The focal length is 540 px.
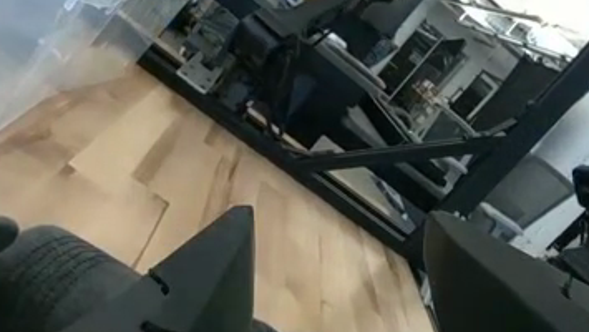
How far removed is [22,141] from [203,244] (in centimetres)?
33.4

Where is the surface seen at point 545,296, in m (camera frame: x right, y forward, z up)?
(0.033, 0.071, -0.017)

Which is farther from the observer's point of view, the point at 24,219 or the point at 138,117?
the point at 138,117

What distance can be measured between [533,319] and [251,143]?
1.952 ft

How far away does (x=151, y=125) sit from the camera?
51.8cm

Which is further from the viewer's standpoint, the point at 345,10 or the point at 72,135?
the point at 345,10

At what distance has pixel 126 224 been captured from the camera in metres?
0.380

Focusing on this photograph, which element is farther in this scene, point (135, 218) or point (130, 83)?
point (130, 83)

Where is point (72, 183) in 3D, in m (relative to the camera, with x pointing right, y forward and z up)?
(-0.154, 0.372, -0.012)

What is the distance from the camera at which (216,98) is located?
25.92 inches

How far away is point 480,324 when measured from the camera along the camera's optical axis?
84mm

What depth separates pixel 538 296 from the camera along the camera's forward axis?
2.80 inches

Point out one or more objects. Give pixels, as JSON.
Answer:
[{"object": "dark hat", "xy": [47, 276]}]

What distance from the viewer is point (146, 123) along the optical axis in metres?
0.513

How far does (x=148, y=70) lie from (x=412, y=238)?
0.411 metres

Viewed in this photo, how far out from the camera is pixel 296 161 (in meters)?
0.689

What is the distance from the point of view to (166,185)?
45.2 cm
